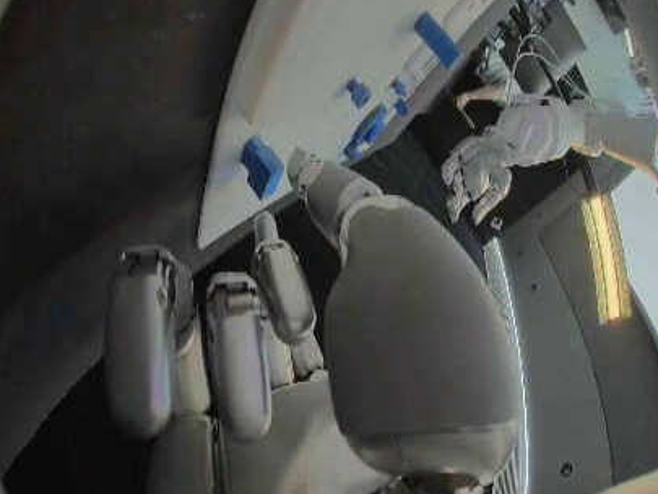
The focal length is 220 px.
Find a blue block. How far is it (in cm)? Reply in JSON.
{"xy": [264, 169], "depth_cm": 11.8}
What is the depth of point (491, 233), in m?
2.690
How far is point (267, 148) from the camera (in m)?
0.123
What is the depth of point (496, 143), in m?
0.301
